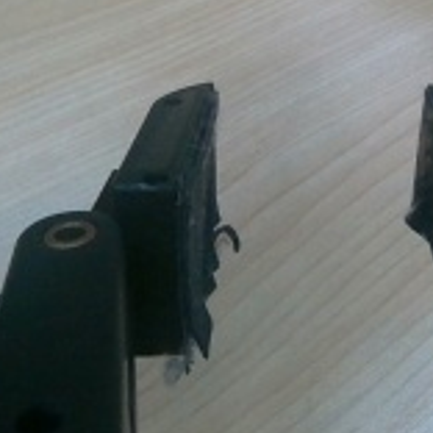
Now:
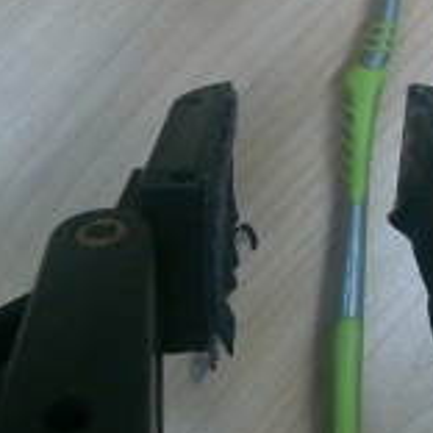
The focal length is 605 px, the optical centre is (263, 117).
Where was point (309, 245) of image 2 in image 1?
out of view
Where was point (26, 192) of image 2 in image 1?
[330, 184]
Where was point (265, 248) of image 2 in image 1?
out of view
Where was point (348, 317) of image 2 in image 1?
out of view
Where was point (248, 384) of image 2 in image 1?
out of view
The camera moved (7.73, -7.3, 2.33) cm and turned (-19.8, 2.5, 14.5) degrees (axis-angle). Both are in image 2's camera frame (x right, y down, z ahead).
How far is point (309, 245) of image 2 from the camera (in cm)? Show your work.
Same point in image 1: out of view, so can't triangulate
Depth by eye ~ 17.2 cm
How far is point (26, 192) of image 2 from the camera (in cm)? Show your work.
Same point in image 1: (330, 184)
Lens distortion: small
Without the rotation = (330, 184) rotated by (19.8, -2.5, -14.5) degrees = (293, -42)
Disparity in x = 293 - 26 = 267 px
Pixels from centre = 293 - 263 = 30 px
Depth = (focal length * move right - pixels from centre * move ahead) / disparity = (605 * 7.73 - 30 * 2.33) / 267 = (4676.65 - 69.9) / 267 = 4606.75 / 267 = 17.3 cm
